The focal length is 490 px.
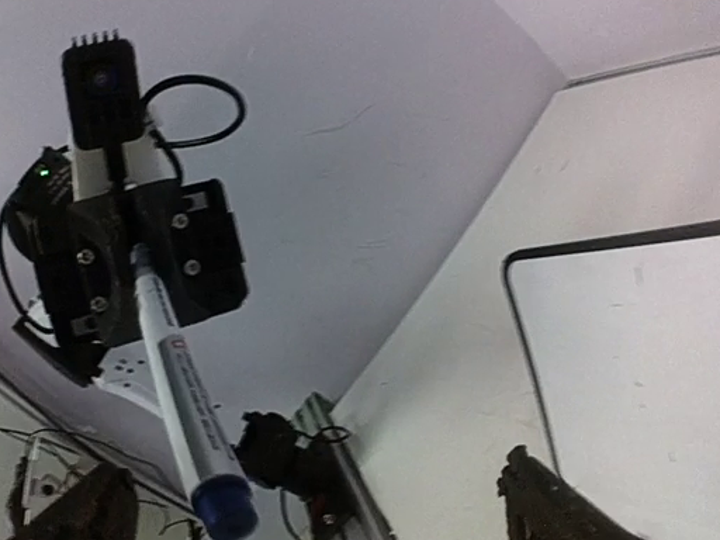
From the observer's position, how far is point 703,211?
39.7 cm

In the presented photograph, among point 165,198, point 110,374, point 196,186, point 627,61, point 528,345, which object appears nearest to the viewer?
point 165,198

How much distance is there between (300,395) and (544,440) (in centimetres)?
47.8

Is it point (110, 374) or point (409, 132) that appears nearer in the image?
point (110, 374)

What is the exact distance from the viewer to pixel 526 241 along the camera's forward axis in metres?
0.65

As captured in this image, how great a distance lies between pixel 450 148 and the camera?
0.81 metres

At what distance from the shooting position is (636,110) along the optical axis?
58.1 centimetres

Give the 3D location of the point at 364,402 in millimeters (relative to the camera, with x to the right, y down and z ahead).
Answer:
(9, 205, 730)

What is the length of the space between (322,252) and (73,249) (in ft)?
1.90

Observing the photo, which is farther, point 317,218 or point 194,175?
point 317,218

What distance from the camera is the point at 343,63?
2.411 ft

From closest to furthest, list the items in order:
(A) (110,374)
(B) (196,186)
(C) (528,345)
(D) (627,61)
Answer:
(B) (196,186) → (C) (528,345) → (A) (110,374) → (D) (627,61)

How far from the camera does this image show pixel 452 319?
684mm

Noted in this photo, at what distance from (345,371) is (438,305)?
0.20m

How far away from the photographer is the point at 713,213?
384mm

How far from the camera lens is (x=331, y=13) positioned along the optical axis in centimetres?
71.5

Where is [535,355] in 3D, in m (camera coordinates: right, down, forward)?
(0.116, 0.056, 0.305)

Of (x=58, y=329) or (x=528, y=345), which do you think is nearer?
(x=58, y=329)

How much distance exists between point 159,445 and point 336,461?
0.34 metres

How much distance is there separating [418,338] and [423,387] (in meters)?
0.11

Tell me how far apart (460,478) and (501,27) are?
0.76 m

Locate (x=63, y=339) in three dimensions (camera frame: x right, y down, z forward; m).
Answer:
(-0.141, 0.035, 0.201)

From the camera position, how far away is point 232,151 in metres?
0.71
